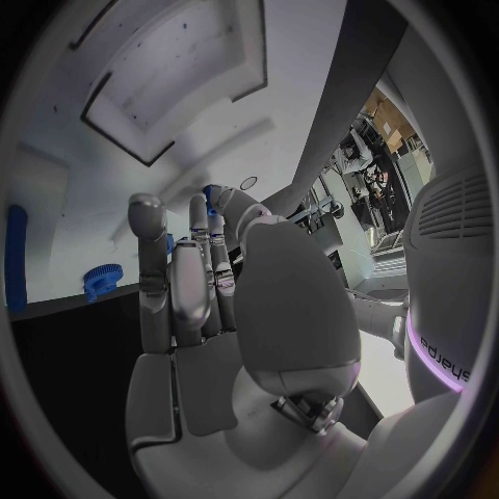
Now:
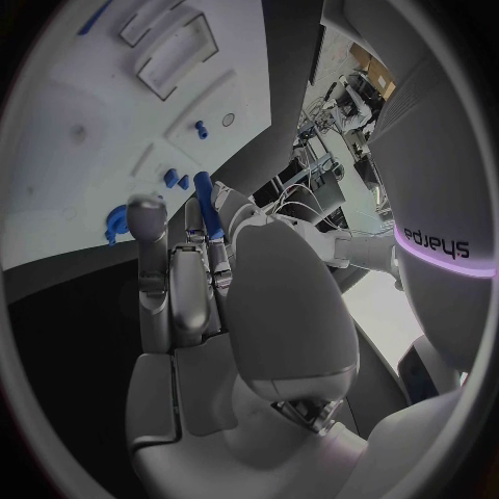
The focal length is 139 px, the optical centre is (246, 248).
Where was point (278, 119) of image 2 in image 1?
[299, 175]
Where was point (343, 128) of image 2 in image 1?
[344, 170]
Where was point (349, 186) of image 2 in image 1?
[346, 227]
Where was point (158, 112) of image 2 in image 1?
[147, 169]
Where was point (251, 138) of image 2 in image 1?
[266, 197]
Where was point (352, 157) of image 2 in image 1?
[350, 199]
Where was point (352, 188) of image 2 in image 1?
[349, 229]
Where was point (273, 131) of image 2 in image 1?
[291, 188]
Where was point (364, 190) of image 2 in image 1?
[359, 232]
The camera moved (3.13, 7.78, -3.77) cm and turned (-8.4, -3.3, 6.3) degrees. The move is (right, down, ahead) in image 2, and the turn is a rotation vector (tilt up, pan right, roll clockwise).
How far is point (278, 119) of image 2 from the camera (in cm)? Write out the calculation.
Match in image 1: (299, 175)
Lens distortion: too large to triangulate
Depth ≈ 26.0 cm
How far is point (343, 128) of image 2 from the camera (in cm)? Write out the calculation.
Match in image 1: (344, 170)
Lens distortion: too large to triangulate
Depth ≈ 157.0 cm
